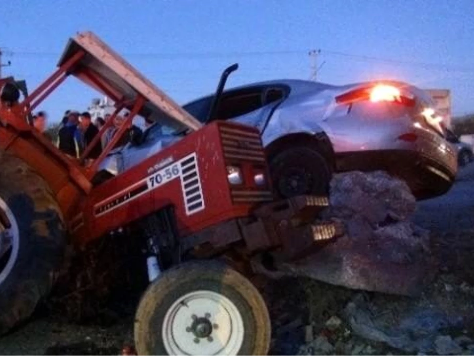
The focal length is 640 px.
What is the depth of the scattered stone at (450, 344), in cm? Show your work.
Endpoints: (434, 347), (461, 347)
Actual size ≈ 18.6 cm
Apparent size = 461 - 434 = 27 px
Depth = focal length · actual size / apparent size = 640 · 18.6 / 27 = 440.9 cm
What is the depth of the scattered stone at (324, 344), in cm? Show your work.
Endpoints: (311, 345), (333, 345)
Actual size ≈ 15.6 cm
Apparent size = 333 - 311 = 22 px
Depth = focal length · actual size / apparent size = 640 · 15.6 / 22 = 453.8 cm
